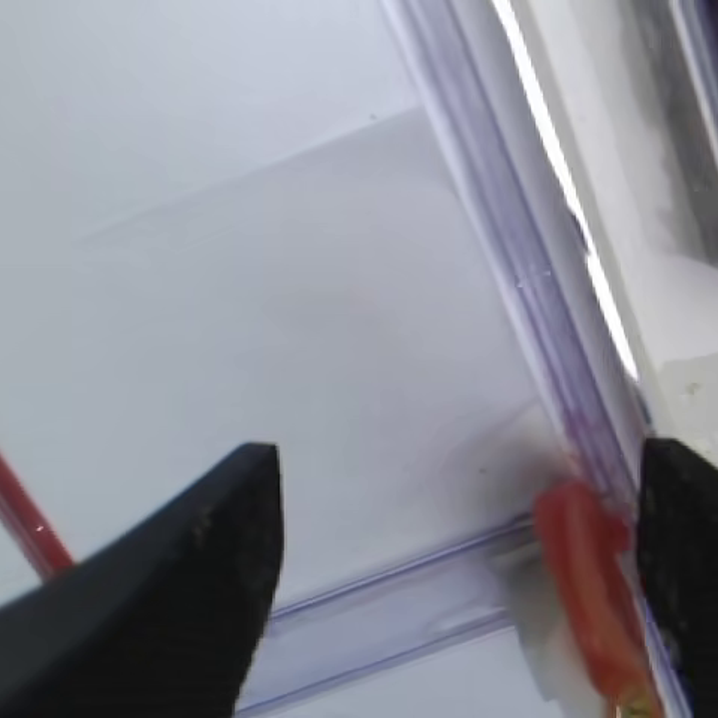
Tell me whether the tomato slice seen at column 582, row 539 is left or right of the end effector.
right
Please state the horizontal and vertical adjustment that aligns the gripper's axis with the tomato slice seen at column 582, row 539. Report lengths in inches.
right 1.2, then down 1.8
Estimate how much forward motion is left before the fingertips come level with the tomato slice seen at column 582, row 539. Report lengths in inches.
1.9
